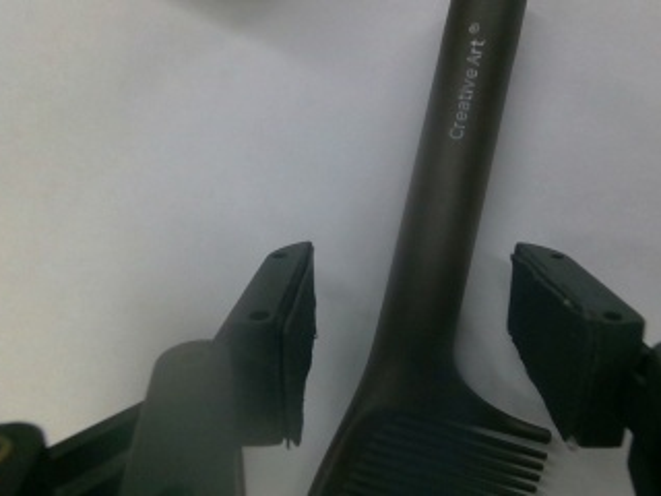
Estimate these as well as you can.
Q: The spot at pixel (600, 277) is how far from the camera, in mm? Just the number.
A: 106
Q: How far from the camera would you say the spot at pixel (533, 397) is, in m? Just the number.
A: 0.106
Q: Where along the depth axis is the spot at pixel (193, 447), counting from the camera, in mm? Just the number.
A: 53
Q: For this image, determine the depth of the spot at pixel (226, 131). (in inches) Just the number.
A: 5.4
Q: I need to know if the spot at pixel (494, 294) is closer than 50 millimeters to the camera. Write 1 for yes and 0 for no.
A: 0
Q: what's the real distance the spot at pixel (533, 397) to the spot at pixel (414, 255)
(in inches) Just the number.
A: 1.8
